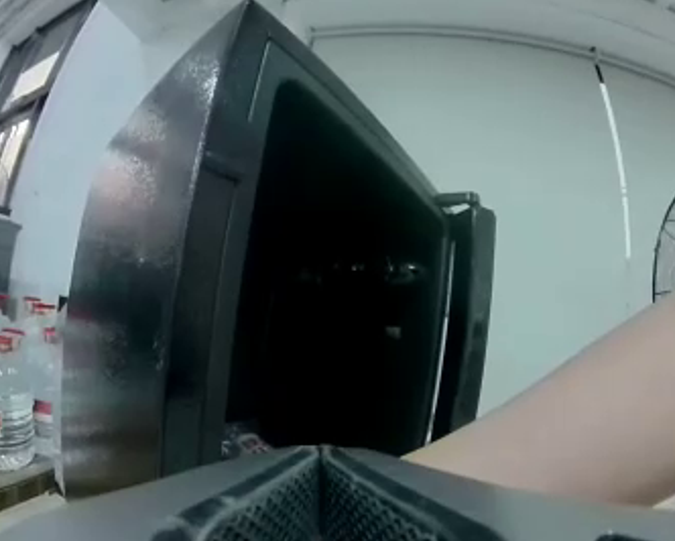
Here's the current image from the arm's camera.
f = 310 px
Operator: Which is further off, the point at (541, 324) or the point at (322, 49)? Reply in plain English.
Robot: The point at (322, 49) sits farther back.
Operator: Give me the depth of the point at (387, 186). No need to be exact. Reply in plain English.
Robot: 0.4 m.
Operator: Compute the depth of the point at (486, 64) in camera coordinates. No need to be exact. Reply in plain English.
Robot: Somewhere near 1.8 m.
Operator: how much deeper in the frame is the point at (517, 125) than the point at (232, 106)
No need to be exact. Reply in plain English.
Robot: Around 1.5 m, I think.
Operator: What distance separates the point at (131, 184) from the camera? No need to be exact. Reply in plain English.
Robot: It's 0.2 m away.
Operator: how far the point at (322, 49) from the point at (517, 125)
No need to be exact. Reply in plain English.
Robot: That's roughly 1.4 m.
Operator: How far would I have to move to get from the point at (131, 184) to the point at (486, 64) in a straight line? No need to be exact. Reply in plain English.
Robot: Around 2.3 m.
